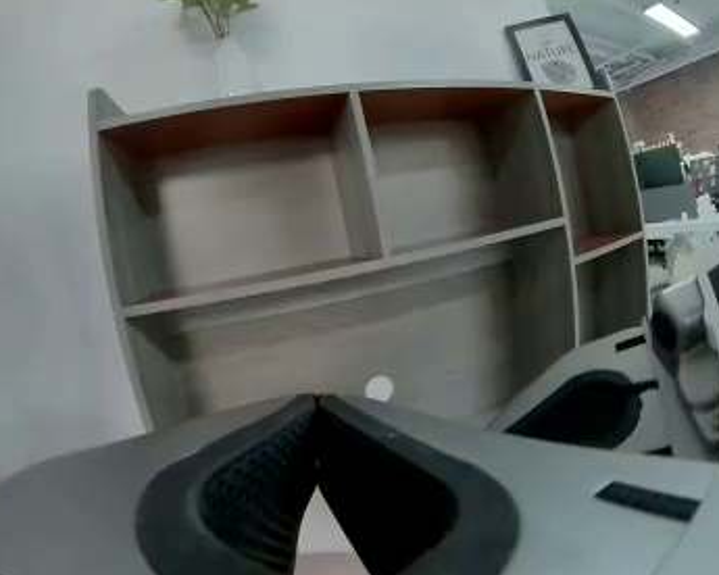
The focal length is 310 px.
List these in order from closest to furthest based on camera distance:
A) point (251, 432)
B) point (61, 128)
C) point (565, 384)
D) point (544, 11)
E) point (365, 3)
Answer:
point (251, 432)
point (565, 384)
point (61, 128)
point (365, 3)
point (544, 11)

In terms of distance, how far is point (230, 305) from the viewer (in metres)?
0.431

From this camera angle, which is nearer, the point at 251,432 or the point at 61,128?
the point at 251,432

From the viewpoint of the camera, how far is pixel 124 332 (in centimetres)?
29.1

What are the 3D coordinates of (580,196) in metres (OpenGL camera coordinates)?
(0.512, 0.191, -0.639)

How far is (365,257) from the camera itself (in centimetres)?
42.6

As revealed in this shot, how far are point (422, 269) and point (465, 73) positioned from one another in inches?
15.87

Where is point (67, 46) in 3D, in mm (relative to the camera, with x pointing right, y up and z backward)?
(-485, 398, -297)

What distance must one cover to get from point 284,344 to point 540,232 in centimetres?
46.4

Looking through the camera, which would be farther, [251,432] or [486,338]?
[486,338]

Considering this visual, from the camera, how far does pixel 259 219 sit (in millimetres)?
443

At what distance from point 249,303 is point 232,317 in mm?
34

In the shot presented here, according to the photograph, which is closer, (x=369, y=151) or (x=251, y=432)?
(x=251, y=432)

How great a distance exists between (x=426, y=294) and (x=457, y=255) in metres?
0.090

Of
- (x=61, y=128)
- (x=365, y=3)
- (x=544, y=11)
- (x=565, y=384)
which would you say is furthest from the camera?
(x=544, y=11)

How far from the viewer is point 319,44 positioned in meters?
0.438

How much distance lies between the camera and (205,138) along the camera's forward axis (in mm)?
370

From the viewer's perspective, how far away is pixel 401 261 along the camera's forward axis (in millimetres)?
379

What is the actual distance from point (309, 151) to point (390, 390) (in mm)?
420

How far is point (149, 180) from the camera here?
0.382 metres

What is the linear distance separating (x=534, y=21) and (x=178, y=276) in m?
0.892

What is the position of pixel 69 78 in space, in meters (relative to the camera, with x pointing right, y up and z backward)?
(-0.467, 0.333, -0.311)

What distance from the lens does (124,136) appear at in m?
0.288
